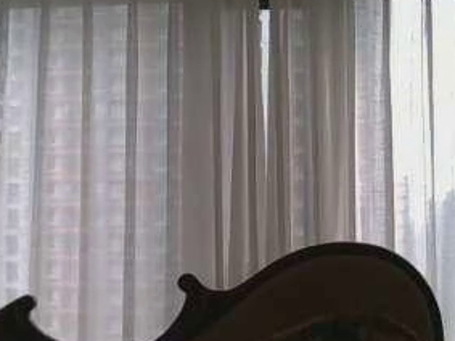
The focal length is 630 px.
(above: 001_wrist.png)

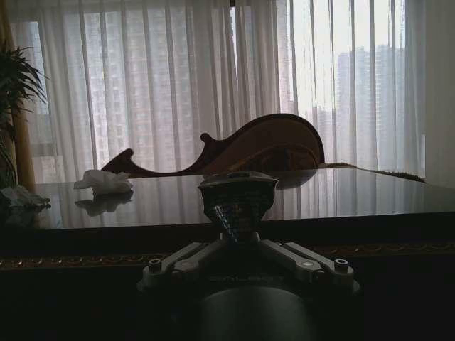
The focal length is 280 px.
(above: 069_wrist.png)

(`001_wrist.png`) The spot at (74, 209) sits 2.68 m from the camera.
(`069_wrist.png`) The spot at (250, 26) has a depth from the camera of 2.46 m.
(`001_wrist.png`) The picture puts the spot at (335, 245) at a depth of 2.04 m.
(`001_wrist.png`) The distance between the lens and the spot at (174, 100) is 2.74 m.
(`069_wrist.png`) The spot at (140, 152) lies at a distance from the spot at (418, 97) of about 2.53 m.
